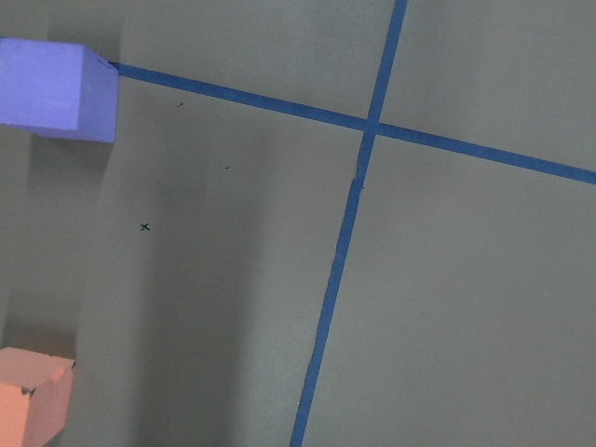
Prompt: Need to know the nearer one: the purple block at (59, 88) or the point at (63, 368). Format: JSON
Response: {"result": "purple block at (59, 88)"}

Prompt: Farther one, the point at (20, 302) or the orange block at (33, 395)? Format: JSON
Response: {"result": "point at (20, 302)"}

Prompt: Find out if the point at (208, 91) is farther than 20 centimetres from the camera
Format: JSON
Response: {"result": true}

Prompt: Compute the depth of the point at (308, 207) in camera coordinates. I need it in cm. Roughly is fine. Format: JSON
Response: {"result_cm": 37}

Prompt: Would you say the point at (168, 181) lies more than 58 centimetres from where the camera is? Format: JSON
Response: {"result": false}

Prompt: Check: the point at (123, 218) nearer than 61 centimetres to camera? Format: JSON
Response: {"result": true}

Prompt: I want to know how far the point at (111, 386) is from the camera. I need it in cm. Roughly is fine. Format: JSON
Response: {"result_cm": 37}

